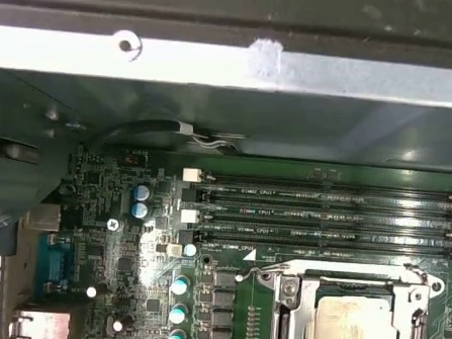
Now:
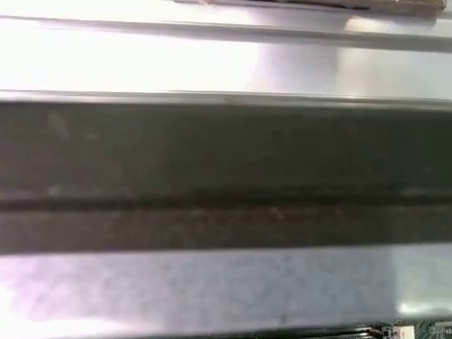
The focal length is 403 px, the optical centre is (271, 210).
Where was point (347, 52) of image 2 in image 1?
out of view
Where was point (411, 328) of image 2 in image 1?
out of view
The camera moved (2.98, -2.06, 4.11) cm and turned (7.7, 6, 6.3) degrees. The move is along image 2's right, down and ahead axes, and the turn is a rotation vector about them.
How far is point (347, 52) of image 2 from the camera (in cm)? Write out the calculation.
Same point in image 1: out of view, so can't triangulate
Estimated depth ≈ 23.0 cm
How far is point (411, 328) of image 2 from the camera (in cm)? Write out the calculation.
Same point in image 1: out of view, so can't triangulate
Estimated depth ≈ 16.9 cm
